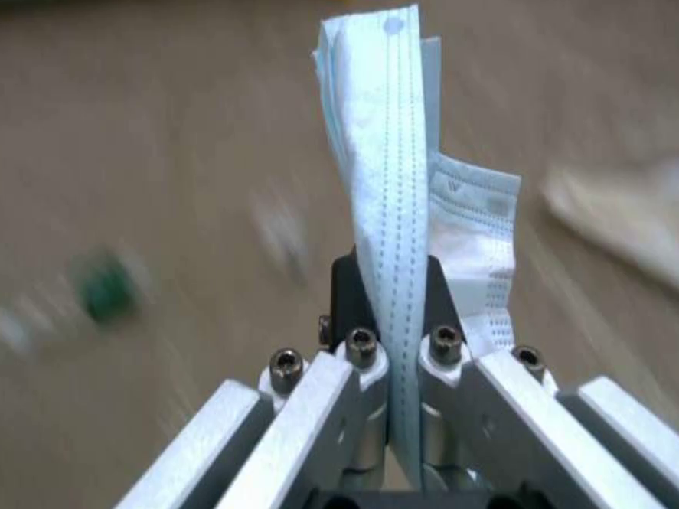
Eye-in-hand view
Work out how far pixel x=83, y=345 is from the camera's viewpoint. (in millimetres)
~579 millimetres
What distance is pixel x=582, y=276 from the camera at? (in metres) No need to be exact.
~0.61 metres
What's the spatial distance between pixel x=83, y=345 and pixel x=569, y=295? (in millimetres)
~765 millimetres
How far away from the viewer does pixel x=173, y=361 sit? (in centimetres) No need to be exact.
~56 centimetres
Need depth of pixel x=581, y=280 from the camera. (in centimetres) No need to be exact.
~61 centimetres
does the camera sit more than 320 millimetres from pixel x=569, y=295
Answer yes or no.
yes
